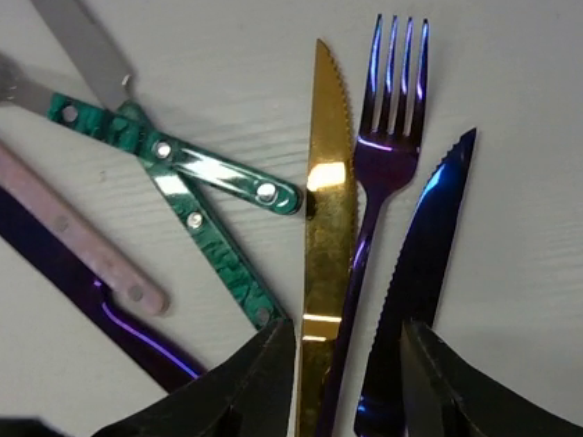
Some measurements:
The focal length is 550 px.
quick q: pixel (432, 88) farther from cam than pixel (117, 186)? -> No.
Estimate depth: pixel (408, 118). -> Approx. 193mm.
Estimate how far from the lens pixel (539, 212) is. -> Approx. 179mm.
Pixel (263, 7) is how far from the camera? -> Approx. 217mm.
